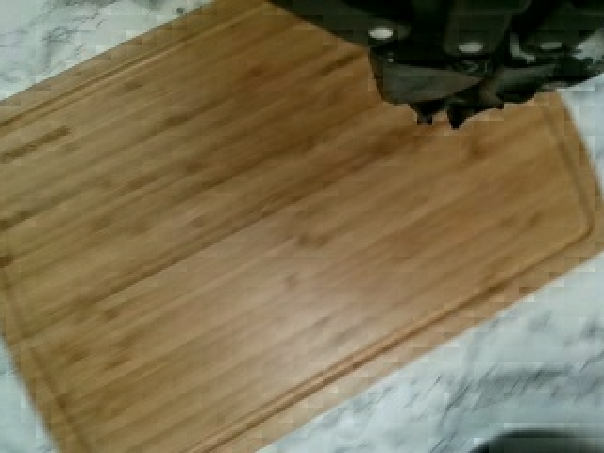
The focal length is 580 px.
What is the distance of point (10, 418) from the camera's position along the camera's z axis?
400 millimetres

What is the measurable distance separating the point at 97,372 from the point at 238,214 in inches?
5.52

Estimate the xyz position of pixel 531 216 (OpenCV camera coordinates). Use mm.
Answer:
(167, -8, 416)

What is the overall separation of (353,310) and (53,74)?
276mm

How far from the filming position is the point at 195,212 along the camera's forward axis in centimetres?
41.3

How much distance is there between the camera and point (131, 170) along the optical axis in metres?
0.418

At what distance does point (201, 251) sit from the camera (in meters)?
0.408

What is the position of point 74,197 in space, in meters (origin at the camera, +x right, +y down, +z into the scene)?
(-0.157, -0.020, 0.416)

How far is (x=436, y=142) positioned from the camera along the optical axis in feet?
1.379

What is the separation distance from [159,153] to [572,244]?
30.7 cm

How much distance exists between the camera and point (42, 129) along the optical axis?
42.5 centimetres

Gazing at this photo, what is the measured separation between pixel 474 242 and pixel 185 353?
0.215m

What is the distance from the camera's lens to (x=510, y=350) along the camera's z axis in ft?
1.354

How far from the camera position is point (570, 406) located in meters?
0.410

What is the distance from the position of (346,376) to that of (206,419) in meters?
0.097

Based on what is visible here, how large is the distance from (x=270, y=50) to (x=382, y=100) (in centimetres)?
9.0

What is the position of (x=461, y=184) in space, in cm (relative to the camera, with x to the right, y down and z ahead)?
(11.6, -3.1, 41.7)

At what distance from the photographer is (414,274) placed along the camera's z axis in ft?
1.338
